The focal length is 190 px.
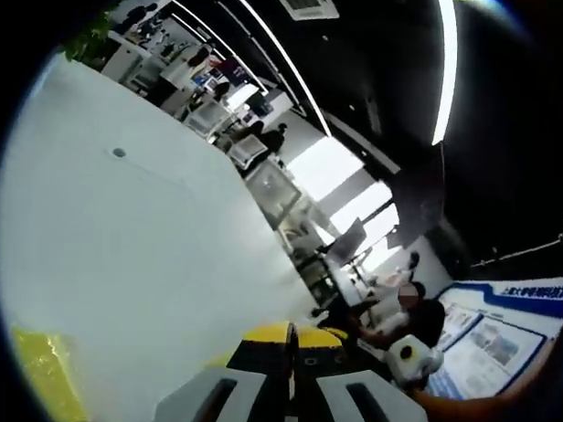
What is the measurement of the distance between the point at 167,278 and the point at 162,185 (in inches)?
9.93

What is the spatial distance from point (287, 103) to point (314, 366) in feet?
21.98

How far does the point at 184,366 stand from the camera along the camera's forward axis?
0.17 meters

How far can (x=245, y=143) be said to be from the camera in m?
2.88

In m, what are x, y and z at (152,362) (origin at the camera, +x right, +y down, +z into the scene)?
(-0.161, 0.171, 0.137)

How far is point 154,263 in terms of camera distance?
0.26m

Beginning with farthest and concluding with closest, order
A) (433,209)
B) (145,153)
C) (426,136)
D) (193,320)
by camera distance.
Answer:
(426,136) → (433,209) → (145,153) → (193,320)

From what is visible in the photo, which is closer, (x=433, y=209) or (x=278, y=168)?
(x=433, y=209)

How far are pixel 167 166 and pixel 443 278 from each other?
4.80 metres

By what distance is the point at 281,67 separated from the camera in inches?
168.77

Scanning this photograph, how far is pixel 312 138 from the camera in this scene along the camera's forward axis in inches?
220.21

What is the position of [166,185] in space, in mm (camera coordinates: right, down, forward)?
(-292, -71, 430)

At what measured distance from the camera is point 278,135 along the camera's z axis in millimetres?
3288

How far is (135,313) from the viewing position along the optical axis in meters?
0.17

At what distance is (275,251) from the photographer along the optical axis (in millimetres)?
730

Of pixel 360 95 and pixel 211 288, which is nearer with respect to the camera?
pixel 211 288

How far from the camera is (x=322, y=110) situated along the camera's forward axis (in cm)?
473.7

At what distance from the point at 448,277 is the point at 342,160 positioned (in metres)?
4.05

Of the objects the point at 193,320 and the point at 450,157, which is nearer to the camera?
the point at 193,320

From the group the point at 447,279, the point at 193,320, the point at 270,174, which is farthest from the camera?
the point at 447,279

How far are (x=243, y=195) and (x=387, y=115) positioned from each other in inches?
126.32

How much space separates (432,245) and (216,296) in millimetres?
4631

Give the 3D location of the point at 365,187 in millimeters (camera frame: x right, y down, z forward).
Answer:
(2114, -633, 4603)
